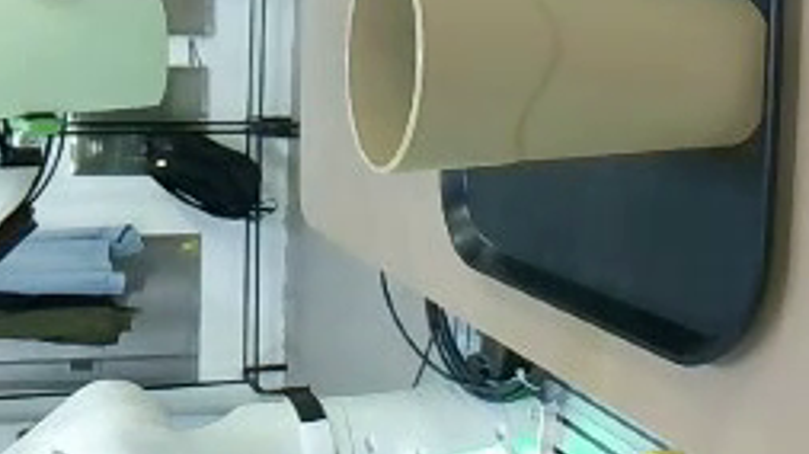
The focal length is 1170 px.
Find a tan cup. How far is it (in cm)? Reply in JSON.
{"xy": [487, 62], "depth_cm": 39.8}
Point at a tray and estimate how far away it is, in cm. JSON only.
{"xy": [650, 247], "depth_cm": 54.4}
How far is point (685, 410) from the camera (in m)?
0.518
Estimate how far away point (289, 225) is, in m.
4.286
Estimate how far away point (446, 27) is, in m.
0.392
